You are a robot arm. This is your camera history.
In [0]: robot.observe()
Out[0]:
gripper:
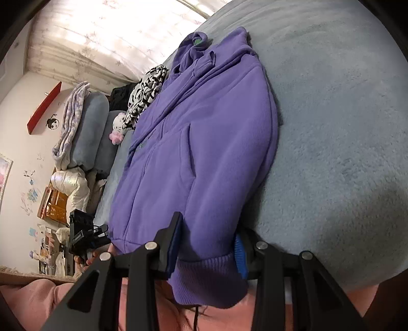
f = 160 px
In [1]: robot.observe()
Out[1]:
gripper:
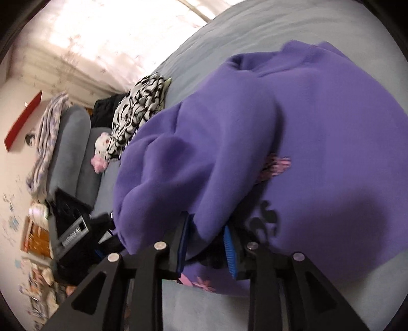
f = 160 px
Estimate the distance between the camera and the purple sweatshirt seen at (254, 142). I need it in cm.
10.3
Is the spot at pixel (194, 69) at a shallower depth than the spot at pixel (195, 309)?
Nope.
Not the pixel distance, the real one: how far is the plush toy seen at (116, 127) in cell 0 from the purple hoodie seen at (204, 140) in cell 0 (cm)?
95.0
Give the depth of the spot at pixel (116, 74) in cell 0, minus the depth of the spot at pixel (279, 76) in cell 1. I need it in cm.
103.4
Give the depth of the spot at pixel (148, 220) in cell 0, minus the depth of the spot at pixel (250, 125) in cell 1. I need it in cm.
7.4
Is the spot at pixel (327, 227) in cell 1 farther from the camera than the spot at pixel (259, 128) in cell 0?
Nope.
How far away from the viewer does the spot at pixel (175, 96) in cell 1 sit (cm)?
38.0
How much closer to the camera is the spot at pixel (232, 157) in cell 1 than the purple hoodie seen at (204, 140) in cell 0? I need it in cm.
6.5
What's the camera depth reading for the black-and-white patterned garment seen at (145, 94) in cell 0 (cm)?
54.8
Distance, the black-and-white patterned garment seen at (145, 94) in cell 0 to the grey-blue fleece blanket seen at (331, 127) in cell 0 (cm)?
65.1
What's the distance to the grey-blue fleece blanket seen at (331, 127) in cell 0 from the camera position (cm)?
8.0
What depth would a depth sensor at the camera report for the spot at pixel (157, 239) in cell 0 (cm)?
8.7
